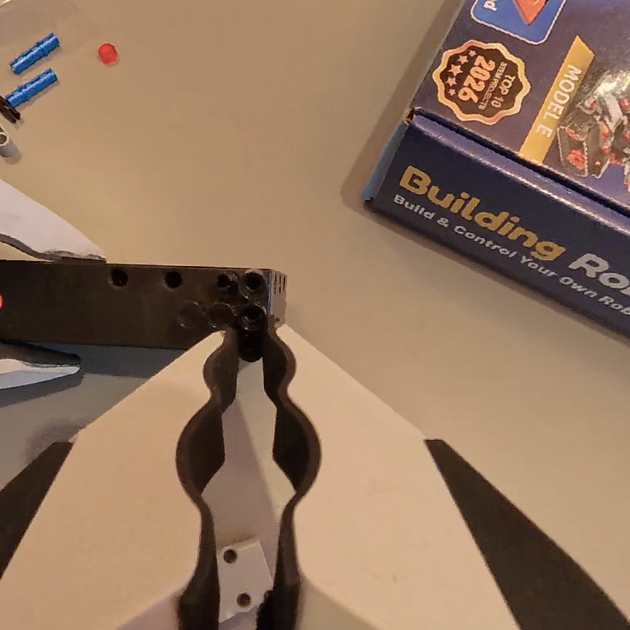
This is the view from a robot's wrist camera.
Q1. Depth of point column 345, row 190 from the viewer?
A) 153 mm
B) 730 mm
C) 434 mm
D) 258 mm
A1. D) 258 mm

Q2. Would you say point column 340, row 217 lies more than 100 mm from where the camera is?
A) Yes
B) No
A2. A) Yes

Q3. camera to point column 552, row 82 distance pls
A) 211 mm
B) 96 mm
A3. A) 211 mm

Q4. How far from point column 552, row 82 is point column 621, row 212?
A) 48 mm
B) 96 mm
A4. A) 48 mm

